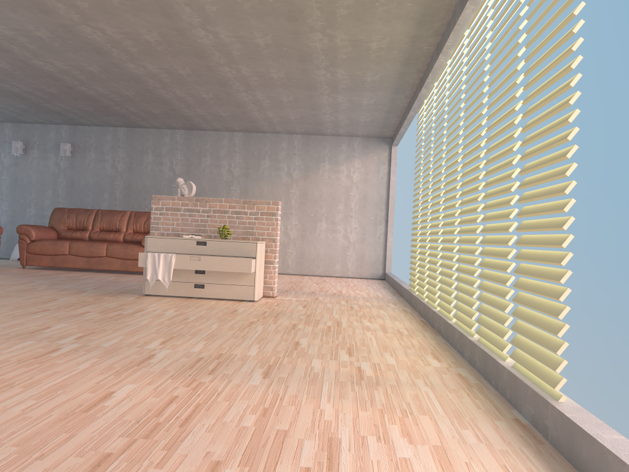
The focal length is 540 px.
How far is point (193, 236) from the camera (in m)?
5.664
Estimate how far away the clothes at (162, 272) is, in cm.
532.1
